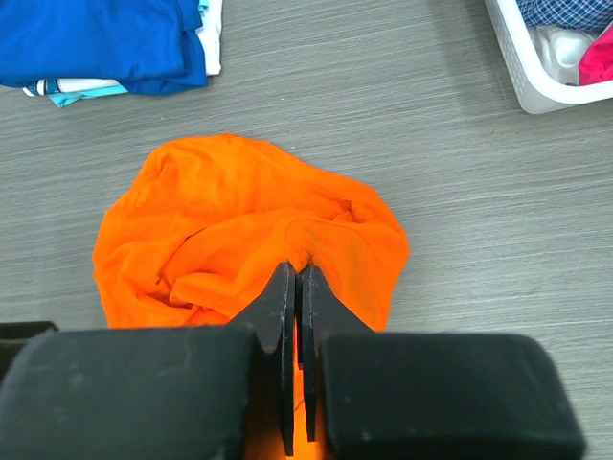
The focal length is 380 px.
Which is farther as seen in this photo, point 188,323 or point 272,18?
point 272,18

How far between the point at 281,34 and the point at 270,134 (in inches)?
5.20

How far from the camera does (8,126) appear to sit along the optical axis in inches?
19.69

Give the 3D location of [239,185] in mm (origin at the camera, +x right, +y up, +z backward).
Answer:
(-76, 49, -422)

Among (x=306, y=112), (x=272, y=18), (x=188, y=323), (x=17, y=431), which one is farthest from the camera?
(x=272, y=18)

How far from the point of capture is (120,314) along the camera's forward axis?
1.300 feet

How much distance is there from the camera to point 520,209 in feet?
1.25

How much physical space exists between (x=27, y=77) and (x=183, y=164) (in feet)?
0.62

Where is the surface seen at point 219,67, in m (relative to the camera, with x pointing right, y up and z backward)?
(-0.108, 0.197, -0.455)

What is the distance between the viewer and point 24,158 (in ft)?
1.60

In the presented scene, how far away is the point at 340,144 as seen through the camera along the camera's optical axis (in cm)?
42.3

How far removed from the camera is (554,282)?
14.26 inches

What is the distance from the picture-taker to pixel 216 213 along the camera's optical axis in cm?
41.4

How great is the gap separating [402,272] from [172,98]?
34.9 centimetres

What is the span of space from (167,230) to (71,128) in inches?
8.71

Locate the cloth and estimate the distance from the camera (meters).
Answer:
[230, 219], 0.396 meters

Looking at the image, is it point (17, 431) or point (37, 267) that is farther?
point (37, 267)

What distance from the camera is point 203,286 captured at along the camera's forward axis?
0.38 m
